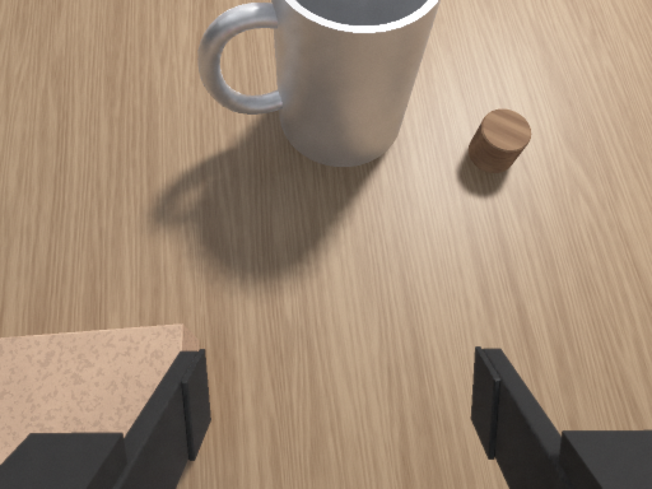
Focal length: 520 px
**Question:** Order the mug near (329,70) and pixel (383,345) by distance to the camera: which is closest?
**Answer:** The mug near (329,70), by the look of it.

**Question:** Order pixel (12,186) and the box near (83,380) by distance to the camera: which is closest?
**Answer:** The box near (83,380), by the look of it.

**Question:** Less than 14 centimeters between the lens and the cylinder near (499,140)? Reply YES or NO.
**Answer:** NO.

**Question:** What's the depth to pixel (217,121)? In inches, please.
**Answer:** I'd estimate 11.6 inches.

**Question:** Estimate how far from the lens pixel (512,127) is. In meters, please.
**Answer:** I'd say 0.274 meters.

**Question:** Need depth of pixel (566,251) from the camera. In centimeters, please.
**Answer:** About 27.6 centimeters from the camera.

